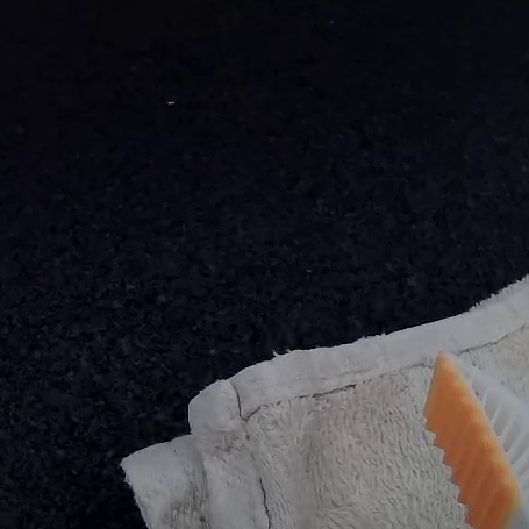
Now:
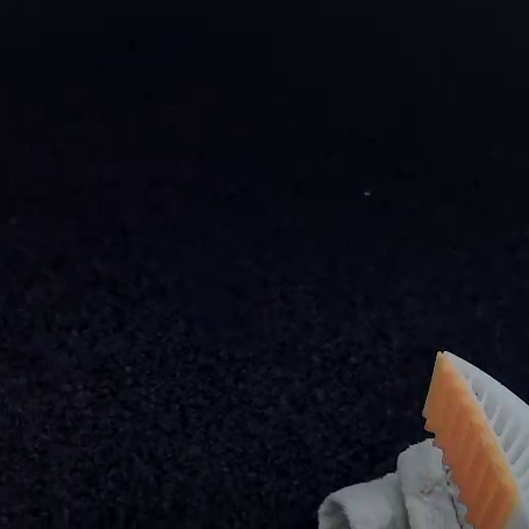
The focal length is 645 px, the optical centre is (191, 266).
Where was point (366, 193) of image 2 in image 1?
[170, 102]
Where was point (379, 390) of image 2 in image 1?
[197, 327]
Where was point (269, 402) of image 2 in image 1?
[69, 367]
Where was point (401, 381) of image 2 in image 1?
[224, 312]
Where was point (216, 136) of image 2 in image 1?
[4, 83]
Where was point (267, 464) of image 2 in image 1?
[76, 438]
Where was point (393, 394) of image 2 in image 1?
[215, 330]
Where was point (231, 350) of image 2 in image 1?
[24, 315]
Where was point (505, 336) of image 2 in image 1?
[359, 231]
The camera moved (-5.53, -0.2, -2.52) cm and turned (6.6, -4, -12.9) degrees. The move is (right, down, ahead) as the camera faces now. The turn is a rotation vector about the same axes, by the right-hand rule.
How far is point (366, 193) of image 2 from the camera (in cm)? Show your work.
Same point in image 1: (170, 102)
Lens distortion: too large to triangulate
Estimated depth ≈ 26.3 cm
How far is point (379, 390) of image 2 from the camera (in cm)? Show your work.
Same point in image 1: (197, 327)
Lens distortion: too large to triangulate
Estimated depth ≈ 20.5 cm
